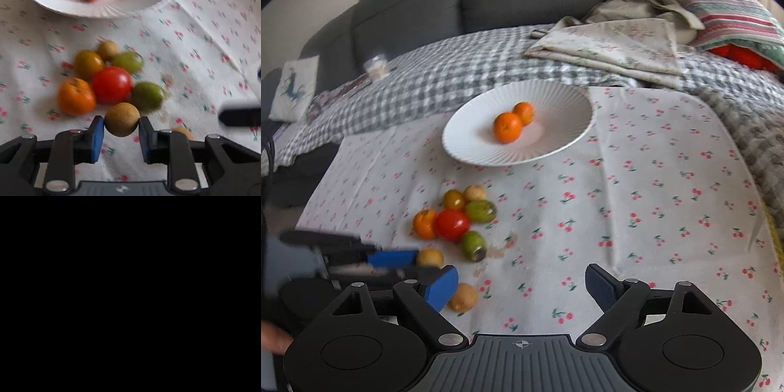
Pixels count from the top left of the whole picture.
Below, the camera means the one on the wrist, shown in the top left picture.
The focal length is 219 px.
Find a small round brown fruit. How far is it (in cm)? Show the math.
Position in the image: (122, 119)
Endpoints: (114, 135), (129, 103)
Span in the image = √((129 − 114)² + (135 − 103)²) = 35 px
Real span ≈ 2.4 cm
Depth = focal length × real span ÷ span in the image = 219 × 2.4 ÷ 35 = 15.0 cm
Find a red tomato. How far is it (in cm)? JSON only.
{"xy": [112, 85], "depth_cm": 20.1}
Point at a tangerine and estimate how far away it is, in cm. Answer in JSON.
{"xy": [76, 97], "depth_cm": 19.0}
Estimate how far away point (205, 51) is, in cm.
27.7
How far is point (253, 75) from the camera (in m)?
0.26
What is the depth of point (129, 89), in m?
0.21
